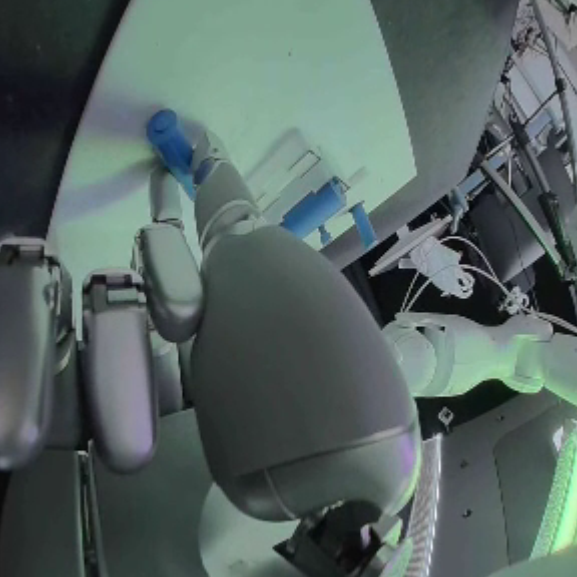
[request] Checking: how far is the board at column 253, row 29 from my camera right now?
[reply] approx. 8.2 centimeters
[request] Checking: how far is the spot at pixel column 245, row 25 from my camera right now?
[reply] approx. 7.9 centimeters
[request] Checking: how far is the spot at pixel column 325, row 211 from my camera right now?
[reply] approx. 19.3 centimeters
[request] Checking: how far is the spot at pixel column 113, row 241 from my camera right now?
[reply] approx. 14.4 centimeters
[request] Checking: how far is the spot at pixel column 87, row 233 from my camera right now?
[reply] approx. 12.4 centimeters
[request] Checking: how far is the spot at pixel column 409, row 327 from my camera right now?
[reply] approx. 43.9 centimeters
